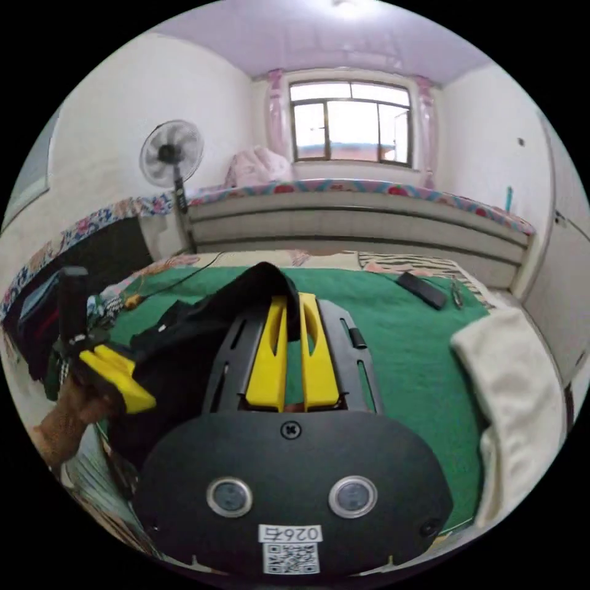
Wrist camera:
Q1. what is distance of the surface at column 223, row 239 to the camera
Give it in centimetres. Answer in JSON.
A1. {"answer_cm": 151.3}

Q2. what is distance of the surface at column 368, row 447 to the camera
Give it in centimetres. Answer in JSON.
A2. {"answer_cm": 3.8}

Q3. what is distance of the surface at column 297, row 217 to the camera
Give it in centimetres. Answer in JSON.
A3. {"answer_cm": 125.8}

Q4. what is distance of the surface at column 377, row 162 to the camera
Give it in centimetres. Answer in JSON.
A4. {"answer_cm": 225.5}

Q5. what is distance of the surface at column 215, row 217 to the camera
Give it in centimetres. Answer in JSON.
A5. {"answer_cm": 138.8}

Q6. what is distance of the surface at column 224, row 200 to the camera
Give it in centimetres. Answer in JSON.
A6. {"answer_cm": 126.9}

